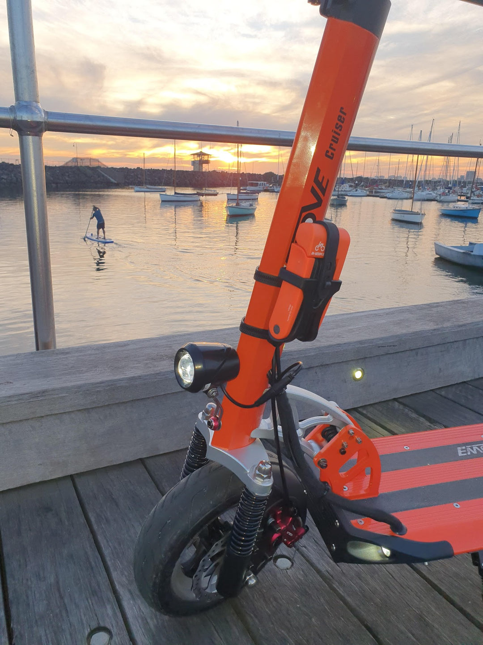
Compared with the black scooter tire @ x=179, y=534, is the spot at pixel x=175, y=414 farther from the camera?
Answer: yes
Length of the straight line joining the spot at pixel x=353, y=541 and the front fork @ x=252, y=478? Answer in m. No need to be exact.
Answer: 0.20 m
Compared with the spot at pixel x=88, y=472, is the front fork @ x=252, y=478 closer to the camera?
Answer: yes
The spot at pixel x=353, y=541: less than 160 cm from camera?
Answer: yes
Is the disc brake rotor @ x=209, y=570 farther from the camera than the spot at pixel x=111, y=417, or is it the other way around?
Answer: the spot at pixel x=111, y=417
